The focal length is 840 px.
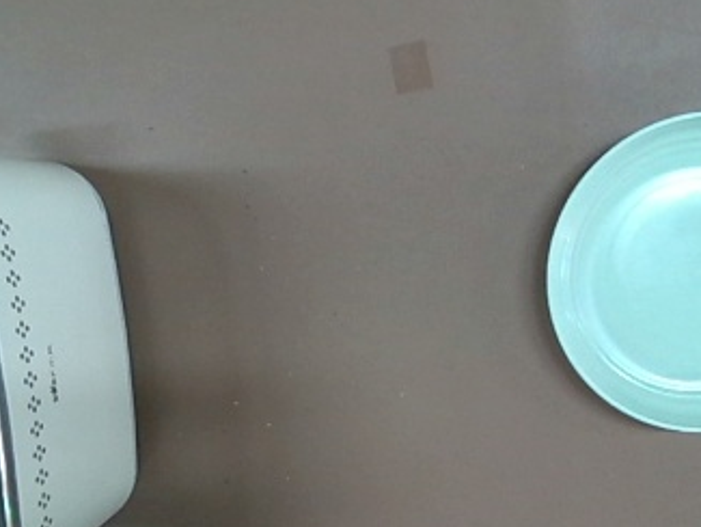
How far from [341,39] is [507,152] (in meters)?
0.129

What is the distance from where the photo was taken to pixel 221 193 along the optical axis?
1.870 ft

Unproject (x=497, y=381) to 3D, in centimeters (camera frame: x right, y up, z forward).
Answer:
(9.9, -7.9, 55.4)

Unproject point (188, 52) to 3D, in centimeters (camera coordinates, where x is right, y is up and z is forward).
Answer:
(-10.5, 13.6, 56.8)

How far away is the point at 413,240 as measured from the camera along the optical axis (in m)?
0.556

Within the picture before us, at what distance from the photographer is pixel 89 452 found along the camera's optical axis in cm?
49.6

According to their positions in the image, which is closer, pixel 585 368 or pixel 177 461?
pixel 585 368

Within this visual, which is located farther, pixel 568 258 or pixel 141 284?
pixel 141 284

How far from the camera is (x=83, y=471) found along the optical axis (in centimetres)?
48.5

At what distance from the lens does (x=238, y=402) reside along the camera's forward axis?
57.6 cm

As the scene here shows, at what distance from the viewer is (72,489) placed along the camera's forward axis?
1.550 ft

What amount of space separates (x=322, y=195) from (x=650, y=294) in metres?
0.223

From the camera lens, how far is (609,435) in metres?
0.546

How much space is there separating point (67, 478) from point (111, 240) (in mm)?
166

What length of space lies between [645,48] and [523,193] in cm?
11.6

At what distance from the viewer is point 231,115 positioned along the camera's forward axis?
0.566 m

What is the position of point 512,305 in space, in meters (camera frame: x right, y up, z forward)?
(0.107, -0.028, 0.550)

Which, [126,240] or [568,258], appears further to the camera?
[126,240]

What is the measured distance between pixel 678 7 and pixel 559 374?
24.2 centimetres

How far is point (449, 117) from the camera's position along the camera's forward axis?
1.801 feet

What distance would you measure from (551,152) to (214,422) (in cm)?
29.0
